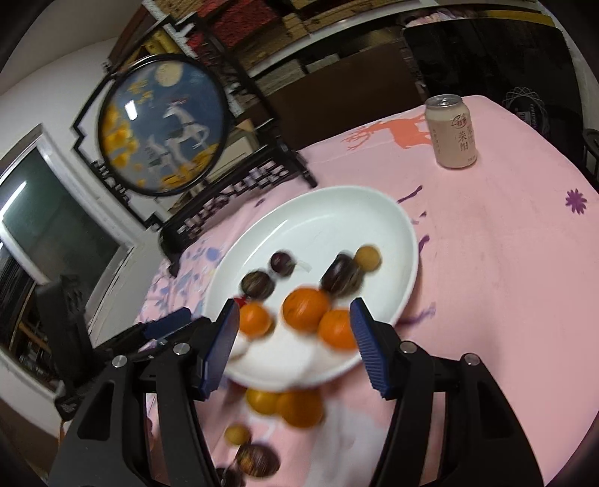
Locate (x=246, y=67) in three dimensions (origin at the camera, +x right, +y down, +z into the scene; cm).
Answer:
(-23.6, -83.7, 83.5)

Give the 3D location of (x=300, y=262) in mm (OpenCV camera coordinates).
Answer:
(4, 22, 281)

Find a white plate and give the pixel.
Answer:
[330, 221]

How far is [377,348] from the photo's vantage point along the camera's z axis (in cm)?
7.9

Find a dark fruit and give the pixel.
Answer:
(258, 459)

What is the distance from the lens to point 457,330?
0.454 feet

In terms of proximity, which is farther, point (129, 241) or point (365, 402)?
point (129, 241)

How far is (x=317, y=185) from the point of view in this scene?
1.307 feet

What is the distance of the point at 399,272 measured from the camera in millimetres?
187

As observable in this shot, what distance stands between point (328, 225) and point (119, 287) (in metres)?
1.314

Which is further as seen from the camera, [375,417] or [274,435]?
[274,435]

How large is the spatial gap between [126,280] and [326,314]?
136.0 cm

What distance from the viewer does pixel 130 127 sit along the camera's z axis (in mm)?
331

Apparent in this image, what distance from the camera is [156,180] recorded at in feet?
1.353

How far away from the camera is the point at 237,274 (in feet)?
1.037

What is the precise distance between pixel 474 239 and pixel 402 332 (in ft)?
0.372

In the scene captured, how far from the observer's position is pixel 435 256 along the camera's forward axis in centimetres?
19.0

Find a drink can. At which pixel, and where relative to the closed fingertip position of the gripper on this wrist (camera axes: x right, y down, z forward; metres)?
(451,131), offset (0.184, -0.172, 0.075)

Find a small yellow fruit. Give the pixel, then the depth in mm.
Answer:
(368, 257), 207 mm

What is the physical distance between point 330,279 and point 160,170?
418 mm

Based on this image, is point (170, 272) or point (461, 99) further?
point (170, 272)
